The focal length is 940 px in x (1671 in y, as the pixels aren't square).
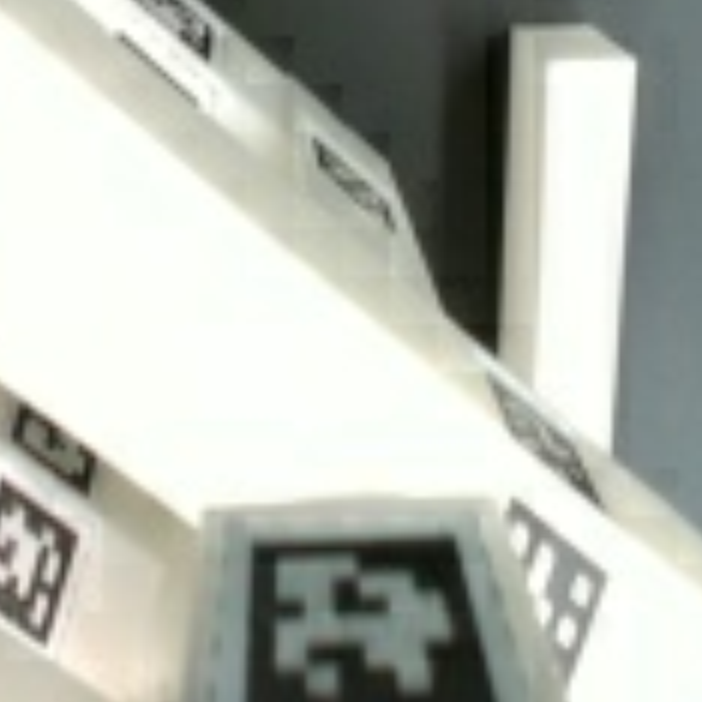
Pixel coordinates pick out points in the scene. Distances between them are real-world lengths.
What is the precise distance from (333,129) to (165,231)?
0.309ft

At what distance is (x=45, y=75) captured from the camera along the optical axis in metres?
0.14

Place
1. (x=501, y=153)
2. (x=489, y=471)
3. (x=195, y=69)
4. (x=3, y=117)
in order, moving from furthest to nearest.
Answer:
(x=501, y=153) > (x=195, y=69) > (x=489, y=471) > (x=3, y=117)

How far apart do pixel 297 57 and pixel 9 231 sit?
0.371ft

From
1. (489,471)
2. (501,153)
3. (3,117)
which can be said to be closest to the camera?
(3,117)

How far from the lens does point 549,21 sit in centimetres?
24.8

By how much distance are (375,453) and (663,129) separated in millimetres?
135

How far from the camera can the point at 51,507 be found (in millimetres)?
223

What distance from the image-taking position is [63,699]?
7.22 inches

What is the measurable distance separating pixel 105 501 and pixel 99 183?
98 millimetres

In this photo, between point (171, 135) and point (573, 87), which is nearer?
point (171, 135)

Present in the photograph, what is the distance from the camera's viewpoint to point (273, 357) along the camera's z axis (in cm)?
15.0

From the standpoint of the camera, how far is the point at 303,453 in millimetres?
154

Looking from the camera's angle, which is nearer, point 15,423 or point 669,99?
point 15,423

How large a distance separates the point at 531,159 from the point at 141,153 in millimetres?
118

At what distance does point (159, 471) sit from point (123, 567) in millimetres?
84

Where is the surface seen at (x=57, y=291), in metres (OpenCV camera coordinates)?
(-0.045, -0.005, 0.142)

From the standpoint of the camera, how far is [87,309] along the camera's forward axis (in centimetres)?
14.4

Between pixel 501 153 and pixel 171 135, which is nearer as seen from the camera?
pixel 171 135

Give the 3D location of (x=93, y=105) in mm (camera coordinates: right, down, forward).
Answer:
(-38, -21, 138)

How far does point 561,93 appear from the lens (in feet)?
0.72

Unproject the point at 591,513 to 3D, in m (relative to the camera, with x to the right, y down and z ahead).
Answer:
(0.041, 0.016, 0.164)

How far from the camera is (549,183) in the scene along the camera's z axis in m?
0.22
